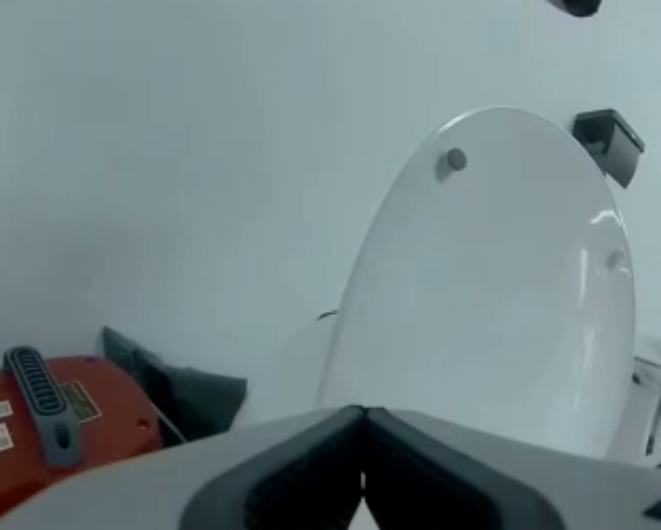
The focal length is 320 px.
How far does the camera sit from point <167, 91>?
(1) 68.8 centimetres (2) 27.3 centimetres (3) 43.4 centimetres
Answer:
3
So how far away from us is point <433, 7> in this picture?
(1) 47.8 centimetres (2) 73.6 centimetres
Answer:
1
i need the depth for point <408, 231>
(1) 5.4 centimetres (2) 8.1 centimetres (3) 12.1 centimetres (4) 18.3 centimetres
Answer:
4
